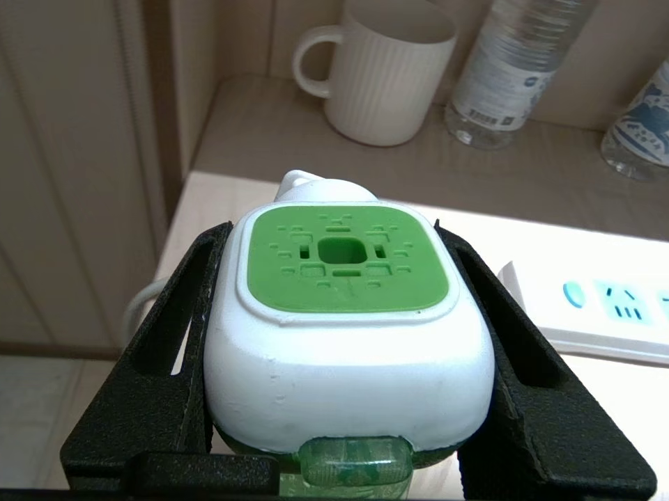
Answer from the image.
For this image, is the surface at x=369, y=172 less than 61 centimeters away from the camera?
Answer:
yes
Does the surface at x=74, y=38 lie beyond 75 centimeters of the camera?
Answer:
no
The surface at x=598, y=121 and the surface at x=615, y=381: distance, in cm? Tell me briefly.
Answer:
I get 29.4 centimeters.
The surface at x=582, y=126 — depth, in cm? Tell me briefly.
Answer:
Close to 48.3 centimeters.
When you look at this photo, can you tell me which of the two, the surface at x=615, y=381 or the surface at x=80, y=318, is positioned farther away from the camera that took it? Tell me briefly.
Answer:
I'd go with the surface at x=80, y=318.
